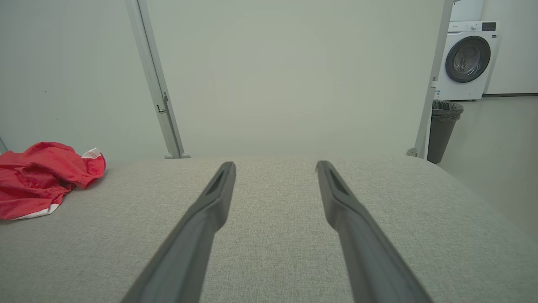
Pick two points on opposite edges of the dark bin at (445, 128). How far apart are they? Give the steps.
Real size: about 26.4 cm
Opposite edges: (443, 155), (448, 102)
Size in pixels = sqrt((448 - 443)^2 + (155 - 102)^2) = 53 px
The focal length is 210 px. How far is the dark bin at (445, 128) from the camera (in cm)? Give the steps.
Depth = focal length * real size / size in pixels = 210 * 26.4 / 53 = 104.6 cm
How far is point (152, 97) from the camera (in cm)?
75.6
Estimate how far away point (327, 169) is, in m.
0.098
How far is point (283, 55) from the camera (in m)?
0.661
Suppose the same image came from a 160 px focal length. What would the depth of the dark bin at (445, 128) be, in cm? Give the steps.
Depth = focal length * real size / size in pixels = 160 * 26.4 / 53 = 79.7 cm
